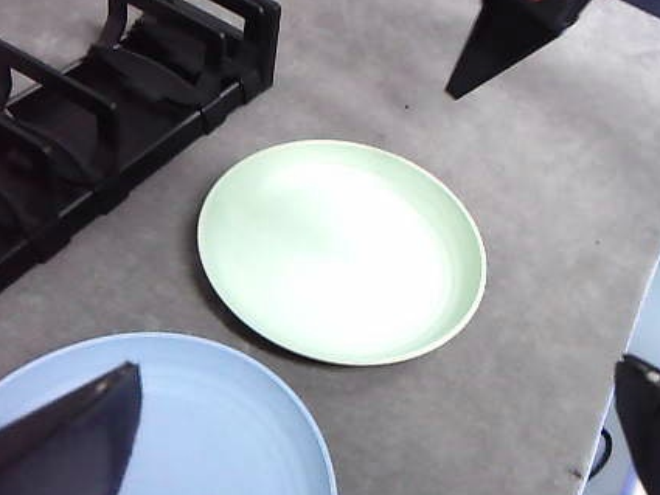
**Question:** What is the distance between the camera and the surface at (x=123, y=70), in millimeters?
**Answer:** 567 mm

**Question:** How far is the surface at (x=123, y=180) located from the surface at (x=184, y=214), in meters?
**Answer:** 0.046 m

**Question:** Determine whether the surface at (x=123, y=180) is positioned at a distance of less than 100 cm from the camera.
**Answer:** yes

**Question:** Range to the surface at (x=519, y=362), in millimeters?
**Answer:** 470 mm

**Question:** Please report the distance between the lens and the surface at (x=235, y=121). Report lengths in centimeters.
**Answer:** 58.0 cm

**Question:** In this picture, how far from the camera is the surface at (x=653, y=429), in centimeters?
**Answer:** 11.4 cm

